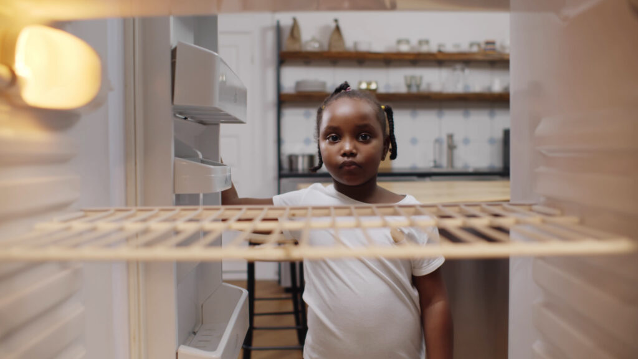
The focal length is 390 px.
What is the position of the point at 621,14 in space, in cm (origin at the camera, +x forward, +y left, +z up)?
(43, -33, 18)

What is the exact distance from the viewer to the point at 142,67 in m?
0.70

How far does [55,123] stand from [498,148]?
11.3 feet

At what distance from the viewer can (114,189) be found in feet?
2.17

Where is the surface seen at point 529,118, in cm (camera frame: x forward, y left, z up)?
(62, -33, 10)

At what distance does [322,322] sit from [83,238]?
1.97 feet

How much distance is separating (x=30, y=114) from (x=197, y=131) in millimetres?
585

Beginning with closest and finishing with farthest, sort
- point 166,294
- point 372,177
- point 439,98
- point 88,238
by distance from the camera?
point 88,238 < point 166,294 < point 372,177 < point 439,98

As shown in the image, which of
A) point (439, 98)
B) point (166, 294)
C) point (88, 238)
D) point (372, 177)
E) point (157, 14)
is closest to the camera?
point (88, 238)

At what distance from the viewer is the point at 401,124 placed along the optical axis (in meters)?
3.33

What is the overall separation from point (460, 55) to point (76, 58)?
310 centimetres

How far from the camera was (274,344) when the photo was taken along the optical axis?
6.37ft

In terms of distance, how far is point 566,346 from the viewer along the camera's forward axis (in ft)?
1.73

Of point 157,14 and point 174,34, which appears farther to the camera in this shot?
point 174,34

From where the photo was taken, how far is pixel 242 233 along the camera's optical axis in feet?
1.30

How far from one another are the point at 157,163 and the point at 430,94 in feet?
9.02

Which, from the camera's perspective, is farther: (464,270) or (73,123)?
(464,270)

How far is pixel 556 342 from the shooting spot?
553 millimetres

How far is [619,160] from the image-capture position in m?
0.44

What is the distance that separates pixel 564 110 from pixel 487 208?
167 millimetres

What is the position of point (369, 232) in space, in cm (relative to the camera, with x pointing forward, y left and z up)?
(91, -12, -12)

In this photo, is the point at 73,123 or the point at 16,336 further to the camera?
the point at 73,123

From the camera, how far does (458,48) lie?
3.29 m
